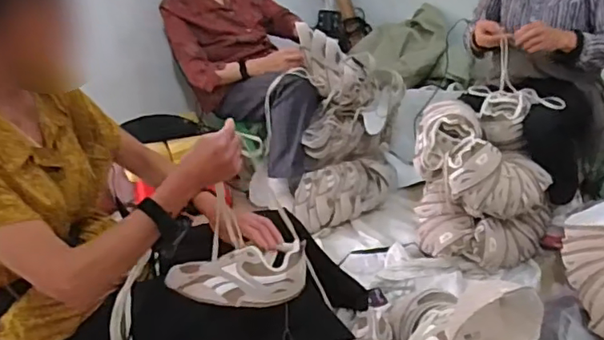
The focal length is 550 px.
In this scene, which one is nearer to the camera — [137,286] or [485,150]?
[137,286]

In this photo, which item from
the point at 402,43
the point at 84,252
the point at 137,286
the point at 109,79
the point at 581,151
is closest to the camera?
the point at 84,252

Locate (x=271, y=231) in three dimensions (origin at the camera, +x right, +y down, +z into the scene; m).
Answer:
(-0.053, 0.113, 1.015)

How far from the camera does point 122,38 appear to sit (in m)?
1.900

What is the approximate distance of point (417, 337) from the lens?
0.649 metres

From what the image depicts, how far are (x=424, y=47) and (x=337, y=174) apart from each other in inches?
28.11

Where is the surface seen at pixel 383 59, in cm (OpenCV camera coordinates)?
(33.3, -44.1, 222.2)

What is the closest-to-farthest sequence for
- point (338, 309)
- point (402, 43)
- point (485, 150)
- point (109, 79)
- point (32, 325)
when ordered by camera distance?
point (32, 325) → point (338, 309) → point (485, 150) → point (109, 79) → point (402, 43)

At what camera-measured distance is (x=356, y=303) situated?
114.1cm

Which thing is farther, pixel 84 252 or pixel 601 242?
pixel 601 242

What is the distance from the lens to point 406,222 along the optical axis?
165.6 cm

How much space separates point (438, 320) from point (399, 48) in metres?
1.695

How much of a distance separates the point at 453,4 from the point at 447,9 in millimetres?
34

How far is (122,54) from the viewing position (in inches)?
75.40

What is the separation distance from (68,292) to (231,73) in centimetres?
119.1

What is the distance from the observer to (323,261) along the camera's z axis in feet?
3.573

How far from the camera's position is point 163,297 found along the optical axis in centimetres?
101.6

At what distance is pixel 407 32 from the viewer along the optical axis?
2152 mm

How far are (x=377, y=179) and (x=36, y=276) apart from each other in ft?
3.782

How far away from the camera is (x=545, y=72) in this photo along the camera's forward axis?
144.1 centimetres

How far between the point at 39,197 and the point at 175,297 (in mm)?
290

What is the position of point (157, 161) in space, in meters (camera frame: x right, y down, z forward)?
(-0.274, -0.014, 1.116)
